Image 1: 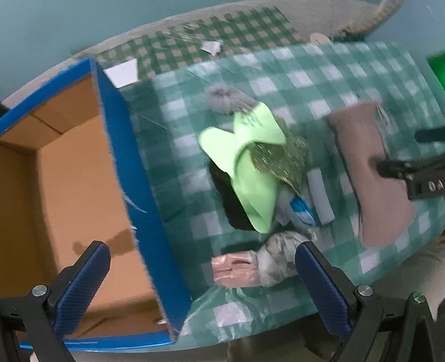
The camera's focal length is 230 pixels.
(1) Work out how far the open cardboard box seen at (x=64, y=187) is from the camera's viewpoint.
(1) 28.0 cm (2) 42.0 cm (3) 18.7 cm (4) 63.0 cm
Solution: (1) 28.0 cm
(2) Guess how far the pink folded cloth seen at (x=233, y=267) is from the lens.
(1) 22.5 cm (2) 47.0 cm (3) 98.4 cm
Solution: (1) 22.5 cm
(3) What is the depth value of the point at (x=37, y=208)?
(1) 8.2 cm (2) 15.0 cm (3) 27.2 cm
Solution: (3) 27.2 cm
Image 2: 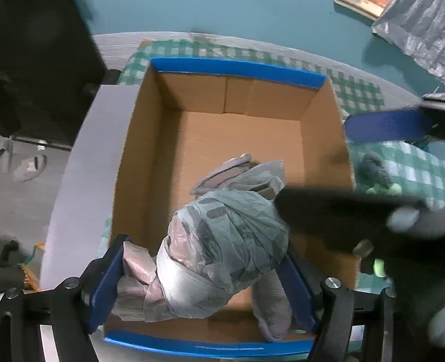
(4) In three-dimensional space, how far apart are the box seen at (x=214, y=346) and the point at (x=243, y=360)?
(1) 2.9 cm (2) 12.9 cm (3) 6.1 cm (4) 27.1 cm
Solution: (2) 12.9 cm
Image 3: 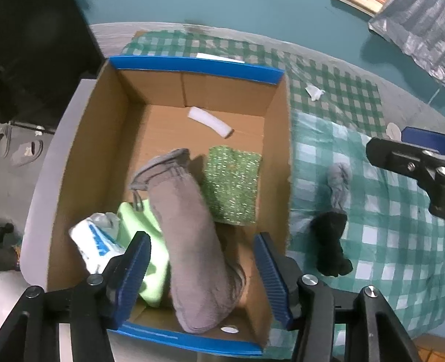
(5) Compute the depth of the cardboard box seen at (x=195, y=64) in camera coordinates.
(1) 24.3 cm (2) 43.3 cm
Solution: (1) 24.3 cm
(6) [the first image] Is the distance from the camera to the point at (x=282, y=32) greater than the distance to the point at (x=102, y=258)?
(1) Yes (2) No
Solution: (1) Yes
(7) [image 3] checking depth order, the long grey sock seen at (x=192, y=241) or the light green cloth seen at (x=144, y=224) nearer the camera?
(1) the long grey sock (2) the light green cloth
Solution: (1) the long grey sock
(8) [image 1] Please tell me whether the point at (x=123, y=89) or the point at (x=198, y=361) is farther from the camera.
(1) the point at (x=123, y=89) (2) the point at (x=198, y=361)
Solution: (2) the point at (x=198, y=361)
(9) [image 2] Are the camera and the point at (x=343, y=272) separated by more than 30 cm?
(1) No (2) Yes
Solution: (1) No
